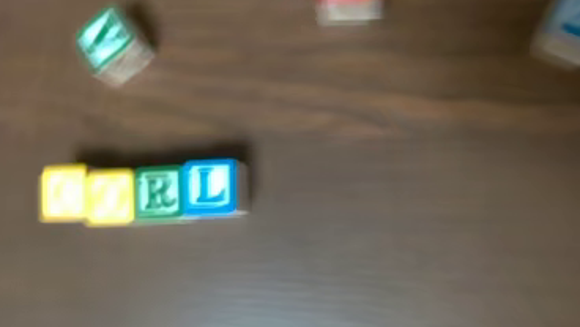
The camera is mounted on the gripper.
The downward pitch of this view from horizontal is 78°.
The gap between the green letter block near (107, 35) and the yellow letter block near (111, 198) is 60 millimeters.
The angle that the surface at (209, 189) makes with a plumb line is 88°.
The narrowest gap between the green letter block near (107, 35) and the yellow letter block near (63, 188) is 57 millimeters.
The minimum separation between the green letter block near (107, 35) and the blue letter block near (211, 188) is 79 millimeters.
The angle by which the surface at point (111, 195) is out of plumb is 90°.
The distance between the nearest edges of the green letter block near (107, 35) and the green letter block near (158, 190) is 64 millimeters.
